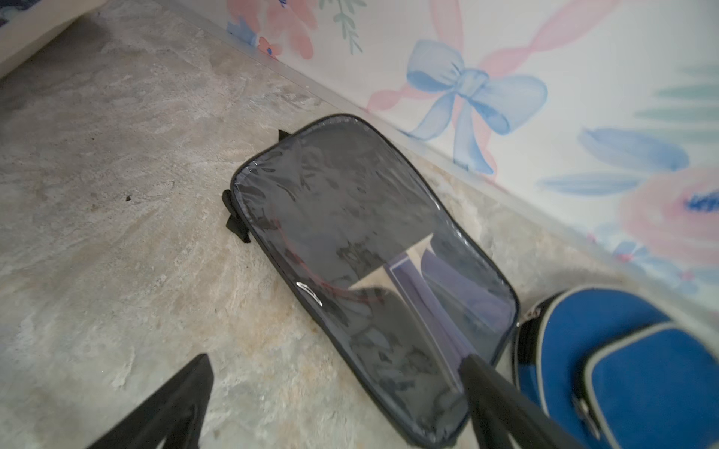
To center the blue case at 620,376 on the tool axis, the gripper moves 21.9 centimetres right and 10.2 centimetres down.
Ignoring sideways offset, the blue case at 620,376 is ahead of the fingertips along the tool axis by 6.8 centimetres.
